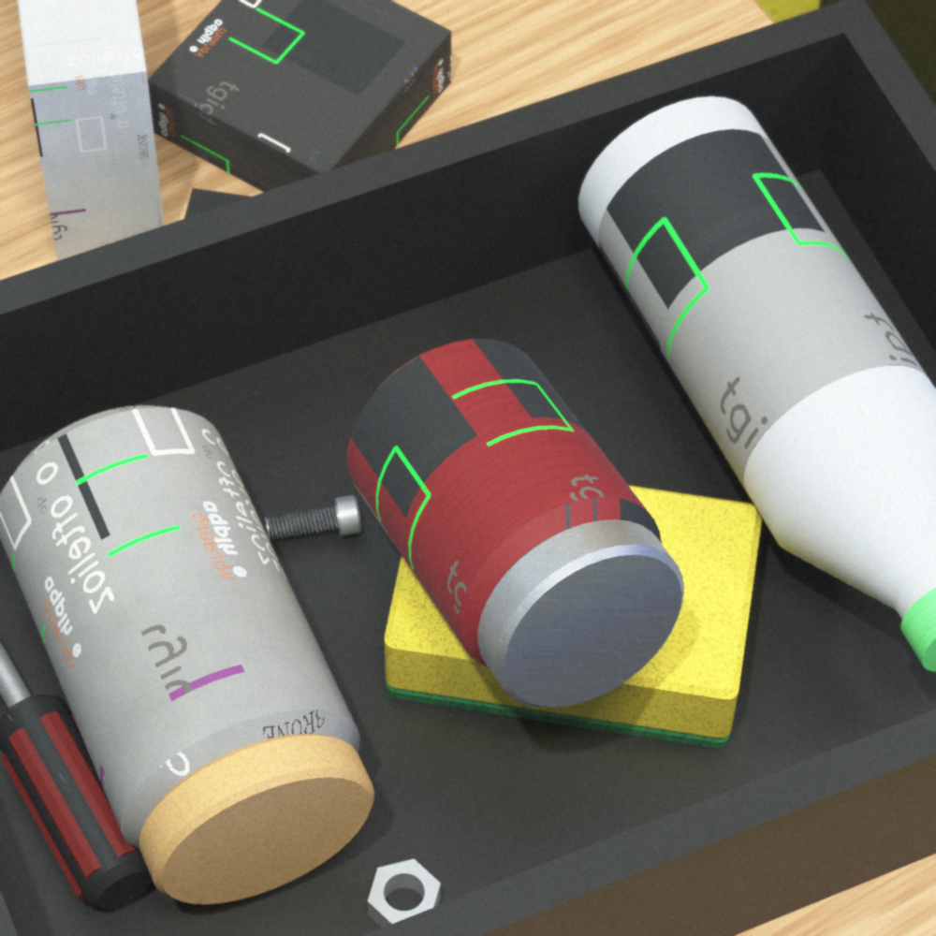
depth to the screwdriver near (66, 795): 890mm
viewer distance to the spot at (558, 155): 981mm
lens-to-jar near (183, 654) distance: 855mm
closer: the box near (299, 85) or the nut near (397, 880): The nut
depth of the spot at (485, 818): 914mm
